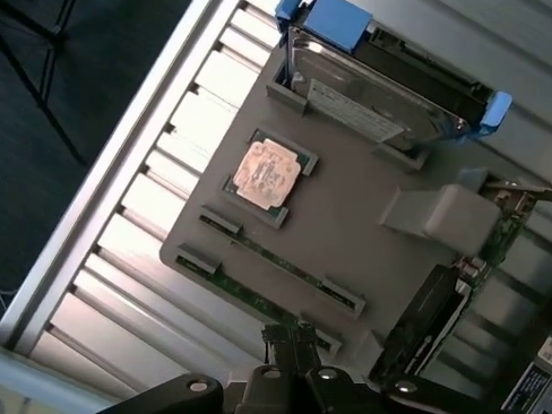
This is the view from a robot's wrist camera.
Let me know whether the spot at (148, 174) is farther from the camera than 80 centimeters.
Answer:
no
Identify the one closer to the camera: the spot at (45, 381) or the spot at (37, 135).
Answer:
the spot at (45, 381)
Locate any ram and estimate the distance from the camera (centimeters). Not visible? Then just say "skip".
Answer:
(273, 256), 34.9 centimeters
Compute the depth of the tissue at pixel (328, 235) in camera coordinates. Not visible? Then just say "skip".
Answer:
skip
